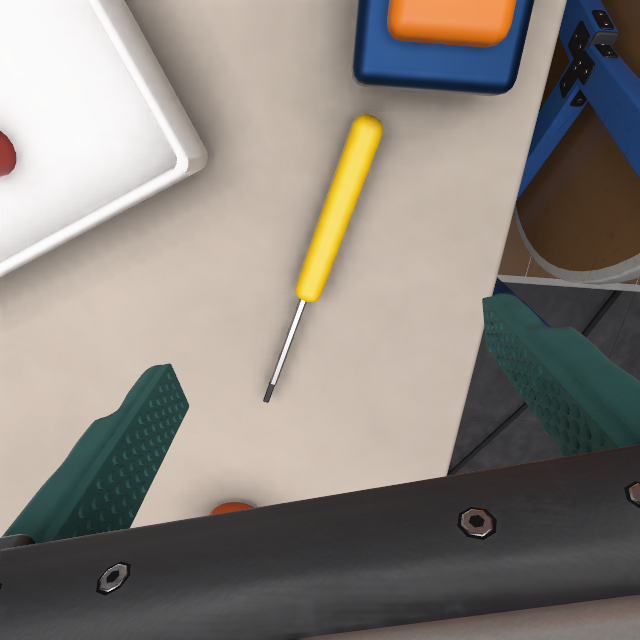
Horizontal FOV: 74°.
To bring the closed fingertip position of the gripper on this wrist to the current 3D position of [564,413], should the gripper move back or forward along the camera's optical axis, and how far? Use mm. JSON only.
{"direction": "back", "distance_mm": 57}

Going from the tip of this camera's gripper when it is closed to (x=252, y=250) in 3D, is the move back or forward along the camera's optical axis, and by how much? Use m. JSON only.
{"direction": "forward", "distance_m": 0.159}

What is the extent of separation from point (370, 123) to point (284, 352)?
0.566 ft

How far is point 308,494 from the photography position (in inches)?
16.21

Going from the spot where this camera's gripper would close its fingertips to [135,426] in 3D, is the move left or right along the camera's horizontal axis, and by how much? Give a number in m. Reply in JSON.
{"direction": "left", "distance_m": 0.056}

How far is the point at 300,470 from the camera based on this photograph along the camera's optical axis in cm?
39.9

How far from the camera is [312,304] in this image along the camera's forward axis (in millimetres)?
329

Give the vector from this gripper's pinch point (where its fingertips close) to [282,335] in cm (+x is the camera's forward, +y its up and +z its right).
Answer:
(18.8, 0.0, -3.2)

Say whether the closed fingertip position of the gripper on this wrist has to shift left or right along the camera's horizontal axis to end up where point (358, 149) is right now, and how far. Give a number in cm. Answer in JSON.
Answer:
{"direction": "right", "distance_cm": 2.1}

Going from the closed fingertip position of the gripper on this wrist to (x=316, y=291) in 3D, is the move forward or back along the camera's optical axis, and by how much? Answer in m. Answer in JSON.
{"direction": "forward", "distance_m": 0.149}

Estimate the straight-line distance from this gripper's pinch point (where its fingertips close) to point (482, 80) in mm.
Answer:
180

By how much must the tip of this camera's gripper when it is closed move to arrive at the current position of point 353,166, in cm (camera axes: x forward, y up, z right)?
(11.3, 10.9, 1.9)

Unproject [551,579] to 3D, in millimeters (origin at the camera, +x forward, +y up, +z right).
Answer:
(46, -28, 25)

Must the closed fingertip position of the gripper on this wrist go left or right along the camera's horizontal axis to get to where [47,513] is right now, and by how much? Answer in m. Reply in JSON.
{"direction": "left", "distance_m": 0.063}

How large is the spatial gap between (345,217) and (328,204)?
0.014 meters

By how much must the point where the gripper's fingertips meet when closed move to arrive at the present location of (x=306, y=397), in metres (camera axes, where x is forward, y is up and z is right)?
(0.213, -0.054, -0.014)

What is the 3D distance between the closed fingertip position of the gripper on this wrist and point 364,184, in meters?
0.177

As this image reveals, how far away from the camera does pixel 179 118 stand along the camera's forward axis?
253 mm

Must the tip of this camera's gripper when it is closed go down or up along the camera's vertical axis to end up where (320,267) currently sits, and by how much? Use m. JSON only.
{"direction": "up", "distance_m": 0.049}

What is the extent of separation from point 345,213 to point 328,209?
1.1 cm
